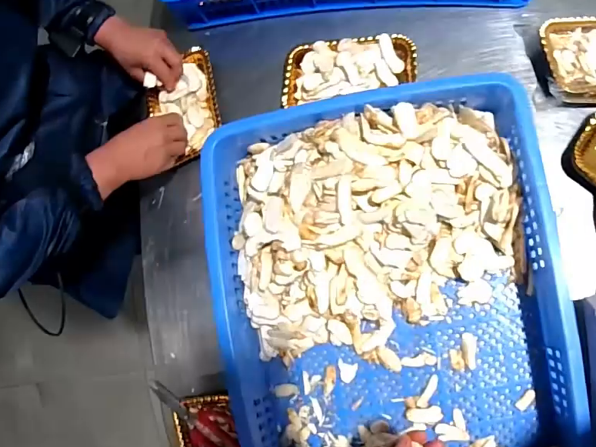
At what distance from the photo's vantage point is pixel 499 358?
1.785 ft

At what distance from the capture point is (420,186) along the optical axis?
52.9cm

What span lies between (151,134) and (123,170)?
0.215 ft

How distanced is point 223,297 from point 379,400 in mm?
239

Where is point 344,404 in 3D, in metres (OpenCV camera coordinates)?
(0.055, 0.237, 0.590)

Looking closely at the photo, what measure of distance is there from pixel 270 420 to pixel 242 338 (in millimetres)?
111

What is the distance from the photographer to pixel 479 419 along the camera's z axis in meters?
0.535

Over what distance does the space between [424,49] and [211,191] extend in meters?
0.376

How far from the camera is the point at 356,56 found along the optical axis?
2.144 feet

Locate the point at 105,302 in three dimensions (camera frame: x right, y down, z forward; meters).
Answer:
(-0.346, 0.126, 0.781)

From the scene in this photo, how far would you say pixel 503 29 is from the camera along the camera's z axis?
623 mm

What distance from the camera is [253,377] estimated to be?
0.584m

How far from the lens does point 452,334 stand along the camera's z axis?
570 mm

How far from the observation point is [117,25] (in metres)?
0.660

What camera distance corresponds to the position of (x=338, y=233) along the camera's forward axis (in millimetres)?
551

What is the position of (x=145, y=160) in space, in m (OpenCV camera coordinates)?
(-0.204, -0.084, 0.602)

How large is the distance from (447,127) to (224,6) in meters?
0.427
